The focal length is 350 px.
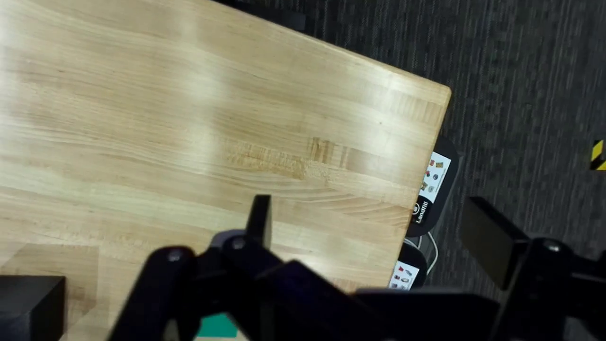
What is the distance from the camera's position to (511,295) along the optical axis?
86 mm

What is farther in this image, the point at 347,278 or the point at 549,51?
the point at 549,51

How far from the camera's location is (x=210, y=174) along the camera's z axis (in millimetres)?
376

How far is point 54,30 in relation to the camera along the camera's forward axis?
1.066 feet

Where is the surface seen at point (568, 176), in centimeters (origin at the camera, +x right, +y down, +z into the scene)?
(120.3, 2.1, 158.3)

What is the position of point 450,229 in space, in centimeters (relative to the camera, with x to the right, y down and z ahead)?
(64.9, 25.6, 154.0)

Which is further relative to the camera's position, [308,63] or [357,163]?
[357,163]

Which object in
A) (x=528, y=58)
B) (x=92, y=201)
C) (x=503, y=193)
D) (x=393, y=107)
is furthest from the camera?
(x=503, y=193)

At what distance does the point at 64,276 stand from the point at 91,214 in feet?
0.235

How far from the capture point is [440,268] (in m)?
1.566

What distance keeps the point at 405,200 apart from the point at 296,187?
139 mm

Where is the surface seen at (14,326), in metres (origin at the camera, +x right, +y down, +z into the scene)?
(-0.244, 0.130, 0.293)

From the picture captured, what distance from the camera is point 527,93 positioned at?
146.7cm

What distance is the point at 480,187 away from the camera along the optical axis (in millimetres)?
1521

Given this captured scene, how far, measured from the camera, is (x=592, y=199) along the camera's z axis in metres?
1.630

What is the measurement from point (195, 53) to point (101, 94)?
0.328ft

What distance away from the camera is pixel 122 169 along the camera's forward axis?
1.174 feet

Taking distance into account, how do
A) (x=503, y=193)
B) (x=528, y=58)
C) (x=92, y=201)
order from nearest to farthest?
(x=92, y=201)
(x=528, y=58)
(x=503, y=193)

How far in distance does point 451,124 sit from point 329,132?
120.0 centimetres

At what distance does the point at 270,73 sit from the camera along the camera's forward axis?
1.217 feet

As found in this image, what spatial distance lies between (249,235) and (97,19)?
0.321 meters

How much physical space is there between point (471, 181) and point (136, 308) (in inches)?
63.60
